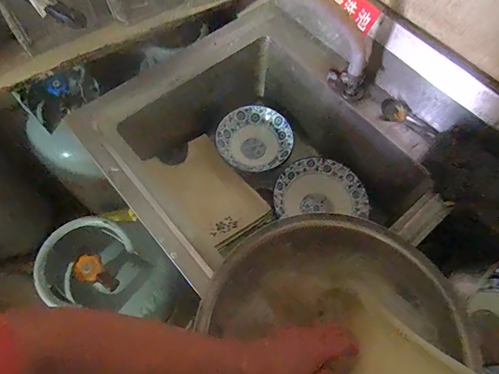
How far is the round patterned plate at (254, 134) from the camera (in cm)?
94.6
